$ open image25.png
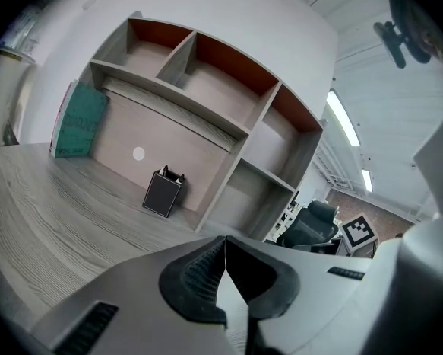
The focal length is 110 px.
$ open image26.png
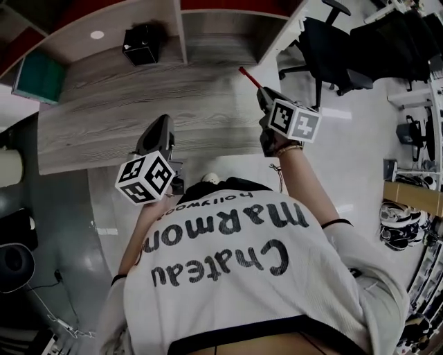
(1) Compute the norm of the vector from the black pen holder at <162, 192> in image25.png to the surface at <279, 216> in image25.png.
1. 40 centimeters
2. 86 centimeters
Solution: 1.
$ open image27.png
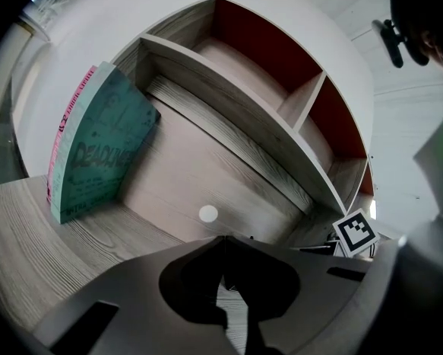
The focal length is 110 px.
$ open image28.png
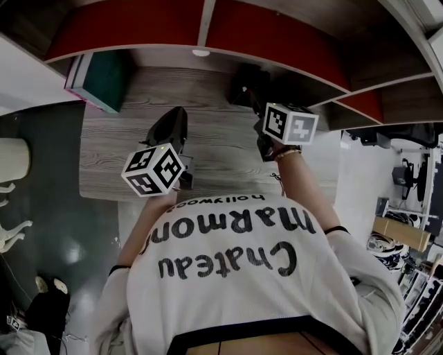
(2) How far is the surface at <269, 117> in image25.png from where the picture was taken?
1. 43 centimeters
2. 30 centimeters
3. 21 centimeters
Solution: 1.
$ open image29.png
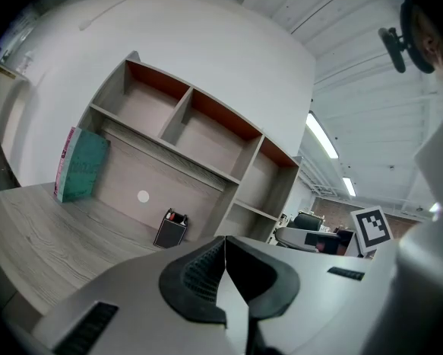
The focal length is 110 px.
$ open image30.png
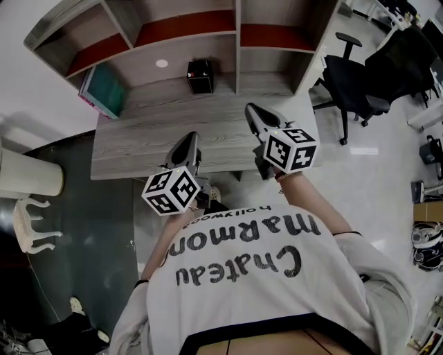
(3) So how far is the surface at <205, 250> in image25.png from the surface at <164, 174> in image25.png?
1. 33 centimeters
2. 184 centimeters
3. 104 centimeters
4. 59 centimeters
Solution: 1.
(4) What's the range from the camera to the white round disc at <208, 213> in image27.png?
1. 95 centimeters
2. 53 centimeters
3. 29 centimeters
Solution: 3.
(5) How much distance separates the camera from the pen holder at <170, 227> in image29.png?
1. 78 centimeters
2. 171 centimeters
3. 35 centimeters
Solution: 3.
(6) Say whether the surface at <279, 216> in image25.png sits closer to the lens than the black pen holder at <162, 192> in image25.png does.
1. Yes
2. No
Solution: 2.
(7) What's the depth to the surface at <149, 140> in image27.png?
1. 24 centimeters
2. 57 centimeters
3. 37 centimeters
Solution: 1.
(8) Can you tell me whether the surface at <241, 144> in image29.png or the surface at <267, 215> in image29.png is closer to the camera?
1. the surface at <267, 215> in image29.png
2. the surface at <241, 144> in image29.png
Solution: 1.
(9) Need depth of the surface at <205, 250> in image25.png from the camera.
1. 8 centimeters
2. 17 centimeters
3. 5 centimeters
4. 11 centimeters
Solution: 1.
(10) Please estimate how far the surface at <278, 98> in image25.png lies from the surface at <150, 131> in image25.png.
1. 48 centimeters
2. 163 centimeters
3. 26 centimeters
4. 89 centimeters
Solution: 1.
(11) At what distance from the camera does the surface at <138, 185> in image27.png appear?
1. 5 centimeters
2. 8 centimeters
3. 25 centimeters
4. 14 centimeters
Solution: 3.
